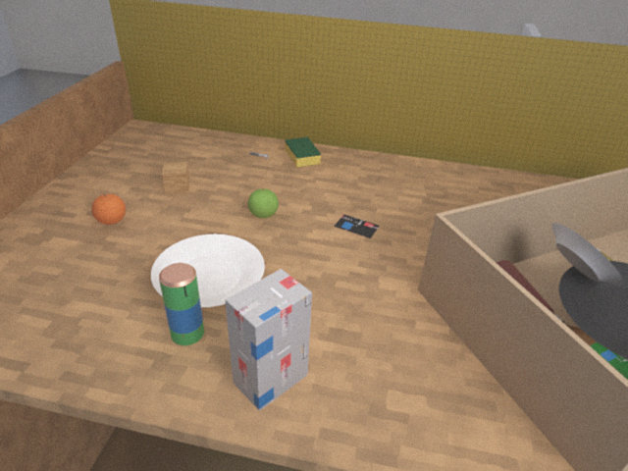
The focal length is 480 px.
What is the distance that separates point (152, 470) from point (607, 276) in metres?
1.411

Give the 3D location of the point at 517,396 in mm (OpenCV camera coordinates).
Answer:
(294, 233, 694)

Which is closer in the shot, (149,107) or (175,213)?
(175,213)

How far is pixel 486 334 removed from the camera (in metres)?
0.729

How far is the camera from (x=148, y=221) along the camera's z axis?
102.2 cm

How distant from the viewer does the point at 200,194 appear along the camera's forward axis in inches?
43.82

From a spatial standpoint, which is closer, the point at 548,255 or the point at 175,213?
the point at 548,255

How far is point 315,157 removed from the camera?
1.236m

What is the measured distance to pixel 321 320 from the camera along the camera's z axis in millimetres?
815

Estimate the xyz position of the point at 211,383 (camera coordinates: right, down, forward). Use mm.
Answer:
(-151, 217, 706)

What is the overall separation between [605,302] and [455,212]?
28.9cm

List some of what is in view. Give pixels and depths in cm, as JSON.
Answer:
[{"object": "box", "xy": [269, 337], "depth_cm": 60.0}, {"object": "plate", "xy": [214, 265], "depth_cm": 91.0}, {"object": "can", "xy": [182, 303], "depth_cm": 69.9}, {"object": "cube", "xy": [176, 177], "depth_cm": 109.0}]

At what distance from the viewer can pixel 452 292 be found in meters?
0.785

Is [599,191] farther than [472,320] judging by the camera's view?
Yes

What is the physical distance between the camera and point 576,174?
127.4cm

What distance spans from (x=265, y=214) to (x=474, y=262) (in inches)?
18.25

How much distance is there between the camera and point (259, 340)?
0.588m

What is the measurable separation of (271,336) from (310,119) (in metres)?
0.868
